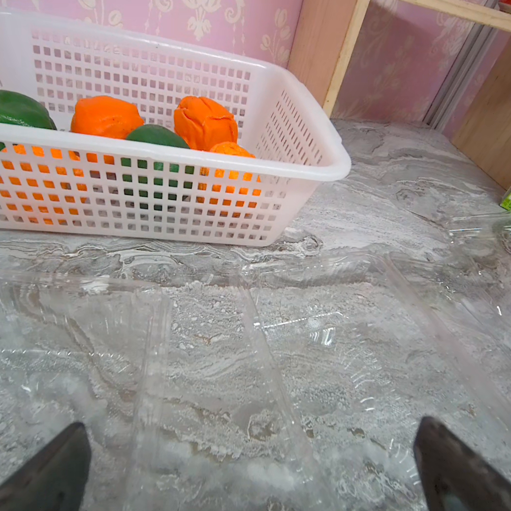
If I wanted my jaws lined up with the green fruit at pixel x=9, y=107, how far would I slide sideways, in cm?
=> Best guess: 19.9 cm to the left.
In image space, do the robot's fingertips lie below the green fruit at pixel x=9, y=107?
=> Yes.
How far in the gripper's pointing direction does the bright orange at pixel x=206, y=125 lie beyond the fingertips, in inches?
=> 12.6 in from the fingertips.
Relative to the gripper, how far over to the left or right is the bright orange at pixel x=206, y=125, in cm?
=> 5.2 cm to the left to line up with the bright orange at pixel x=206, y=125.
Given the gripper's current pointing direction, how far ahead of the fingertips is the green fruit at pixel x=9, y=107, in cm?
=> Roughly 22.7 cm.
